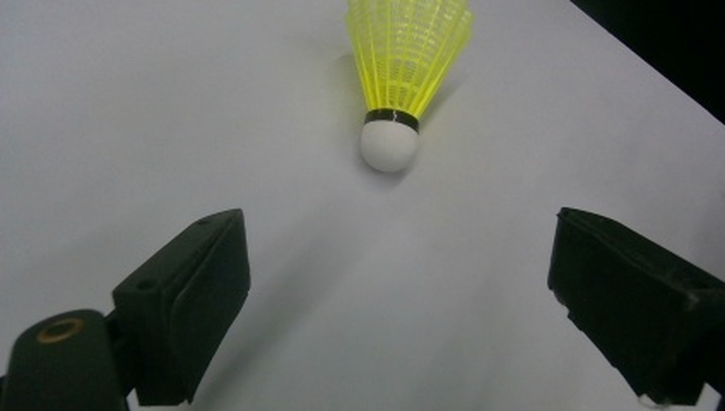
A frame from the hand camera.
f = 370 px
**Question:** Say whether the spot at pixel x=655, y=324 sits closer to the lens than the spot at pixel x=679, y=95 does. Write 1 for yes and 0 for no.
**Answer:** 1

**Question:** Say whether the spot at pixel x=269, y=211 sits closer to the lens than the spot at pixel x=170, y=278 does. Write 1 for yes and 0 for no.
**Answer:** 0

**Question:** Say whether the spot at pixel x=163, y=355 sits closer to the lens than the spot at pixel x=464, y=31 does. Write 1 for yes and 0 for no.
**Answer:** 1

